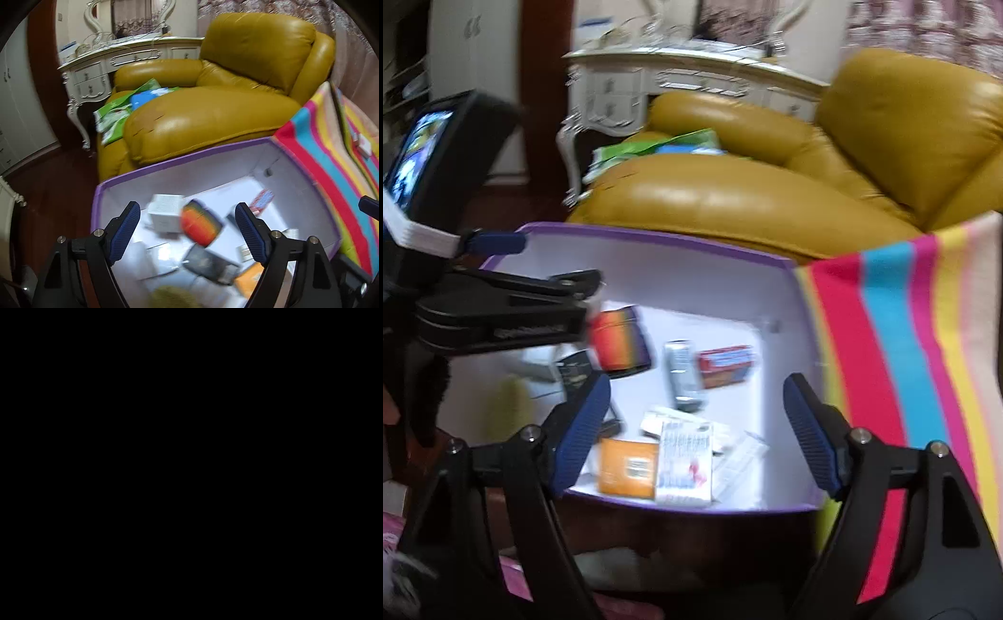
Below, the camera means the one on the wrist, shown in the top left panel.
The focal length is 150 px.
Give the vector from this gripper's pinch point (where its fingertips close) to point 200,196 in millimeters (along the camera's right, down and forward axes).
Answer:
(25, 32, 147)

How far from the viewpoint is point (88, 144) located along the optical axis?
936 millimetres

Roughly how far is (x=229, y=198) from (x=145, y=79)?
0.691m

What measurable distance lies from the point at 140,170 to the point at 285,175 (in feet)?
0.804

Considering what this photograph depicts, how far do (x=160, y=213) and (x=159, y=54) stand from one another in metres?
1.017

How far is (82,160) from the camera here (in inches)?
36.99

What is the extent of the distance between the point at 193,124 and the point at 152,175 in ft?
0.300

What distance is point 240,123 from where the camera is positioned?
23.3cm

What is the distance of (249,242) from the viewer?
0.258ft

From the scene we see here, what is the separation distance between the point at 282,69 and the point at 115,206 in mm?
606

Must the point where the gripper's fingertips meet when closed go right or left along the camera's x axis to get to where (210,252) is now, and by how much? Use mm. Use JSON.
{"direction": "right", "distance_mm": 32}

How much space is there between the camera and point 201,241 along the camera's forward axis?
0.659ft

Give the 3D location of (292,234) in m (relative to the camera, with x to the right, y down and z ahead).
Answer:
(0.181, 0.125, 0.186)

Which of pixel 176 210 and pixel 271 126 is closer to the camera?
pixel 176 210

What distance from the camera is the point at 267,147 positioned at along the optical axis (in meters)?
0.242

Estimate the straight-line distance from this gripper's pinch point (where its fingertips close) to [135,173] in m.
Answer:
0.086

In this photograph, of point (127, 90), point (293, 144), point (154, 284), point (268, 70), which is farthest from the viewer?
point (127, 90)

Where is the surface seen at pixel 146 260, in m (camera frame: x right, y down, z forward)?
(-0.061, 0.146, 0.178)

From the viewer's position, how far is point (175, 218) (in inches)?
7.02

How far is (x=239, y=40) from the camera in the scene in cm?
44.7

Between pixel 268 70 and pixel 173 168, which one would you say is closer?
pixel 173 168

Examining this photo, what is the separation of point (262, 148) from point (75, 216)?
972mm

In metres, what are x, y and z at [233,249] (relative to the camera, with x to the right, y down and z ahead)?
(0.076, 0.147, 0.209)

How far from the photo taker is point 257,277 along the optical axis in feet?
0.489

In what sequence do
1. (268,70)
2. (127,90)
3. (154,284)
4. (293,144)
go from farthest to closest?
(127,90) > (268,70) > (293,144) > (154,284)

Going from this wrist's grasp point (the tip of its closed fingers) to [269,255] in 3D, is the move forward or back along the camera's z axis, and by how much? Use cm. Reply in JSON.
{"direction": "back", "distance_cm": 7.4}
